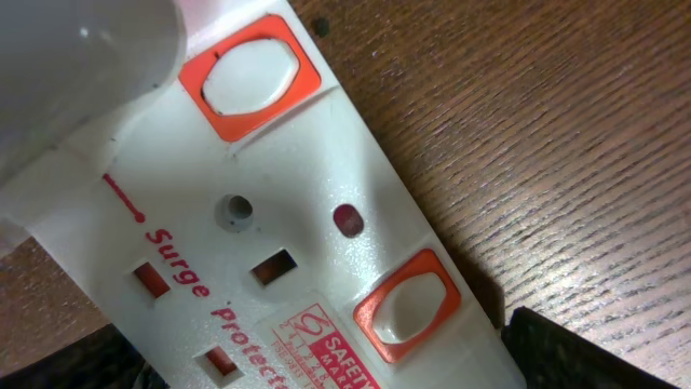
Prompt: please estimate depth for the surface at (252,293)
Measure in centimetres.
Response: 7 cm

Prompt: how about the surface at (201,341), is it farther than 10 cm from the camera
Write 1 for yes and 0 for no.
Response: 0

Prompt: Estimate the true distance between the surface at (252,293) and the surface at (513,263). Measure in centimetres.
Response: 7 cm

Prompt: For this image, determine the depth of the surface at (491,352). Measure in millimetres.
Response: 78 mm

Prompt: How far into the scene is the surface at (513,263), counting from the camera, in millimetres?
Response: 96 mm

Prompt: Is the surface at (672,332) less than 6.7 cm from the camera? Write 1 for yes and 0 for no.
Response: 0

